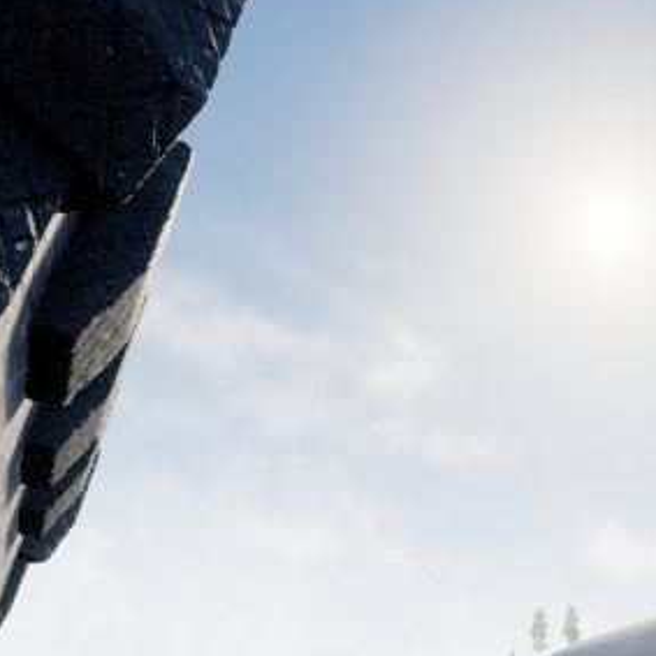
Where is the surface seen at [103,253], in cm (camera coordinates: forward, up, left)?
(548, 55, 146)

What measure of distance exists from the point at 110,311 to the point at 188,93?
80.9 inches

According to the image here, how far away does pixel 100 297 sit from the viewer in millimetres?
5343

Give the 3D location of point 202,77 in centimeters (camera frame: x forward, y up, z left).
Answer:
(393, 131, 60)

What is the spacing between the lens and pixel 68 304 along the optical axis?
5.26 meters

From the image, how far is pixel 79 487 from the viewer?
10.6m

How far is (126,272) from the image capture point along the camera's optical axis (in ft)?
17.9

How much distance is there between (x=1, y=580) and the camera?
1084cm

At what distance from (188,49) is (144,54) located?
0.97ft

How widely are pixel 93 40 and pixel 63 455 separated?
5.25 metres

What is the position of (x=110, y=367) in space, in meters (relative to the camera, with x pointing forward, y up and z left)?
(7.85, -0.33, 2.00)

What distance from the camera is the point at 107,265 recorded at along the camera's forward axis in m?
5.45

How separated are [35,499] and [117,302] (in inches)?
197

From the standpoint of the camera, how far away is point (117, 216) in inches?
221

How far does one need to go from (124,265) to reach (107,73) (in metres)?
2.12

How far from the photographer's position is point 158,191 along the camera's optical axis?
5.81 meters

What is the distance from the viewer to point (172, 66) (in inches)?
148
